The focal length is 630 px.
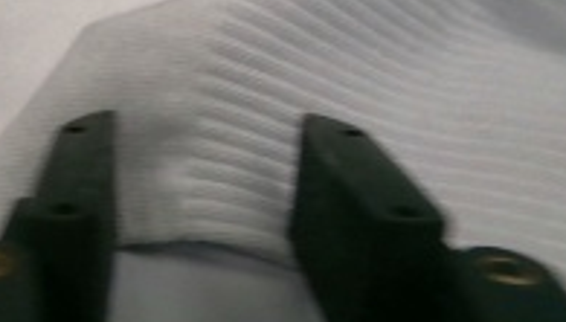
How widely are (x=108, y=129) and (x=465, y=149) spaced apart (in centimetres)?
5.7

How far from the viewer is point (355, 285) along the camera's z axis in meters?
0.074

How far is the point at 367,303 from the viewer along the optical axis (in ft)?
0.236

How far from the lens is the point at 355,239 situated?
0.074 metres

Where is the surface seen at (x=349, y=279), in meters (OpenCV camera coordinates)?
(0.007, 0.014, 0.075)

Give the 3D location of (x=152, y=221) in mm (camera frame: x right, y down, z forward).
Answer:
(-19, 9, 91)

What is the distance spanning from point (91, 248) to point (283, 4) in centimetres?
5.0

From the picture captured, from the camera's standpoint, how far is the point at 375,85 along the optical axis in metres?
0.107

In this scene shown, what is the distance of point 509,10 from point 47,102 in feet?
0.326

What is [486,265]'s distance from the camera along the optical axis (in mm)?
73

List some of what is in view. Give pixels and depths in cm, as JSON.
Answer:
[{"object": "ribbed cuff", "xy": [413, 88], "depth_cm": 11.0}]

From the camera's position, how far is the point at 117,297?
102mm

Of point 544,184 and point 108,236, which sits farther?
point 544,184

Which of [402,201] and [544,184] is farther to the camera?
[544,184]

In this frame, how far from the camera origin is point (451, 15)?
0.383 feet

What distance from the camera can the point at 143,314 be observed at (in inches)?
4.02

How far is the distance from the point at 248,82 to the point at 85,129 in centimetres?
2.5
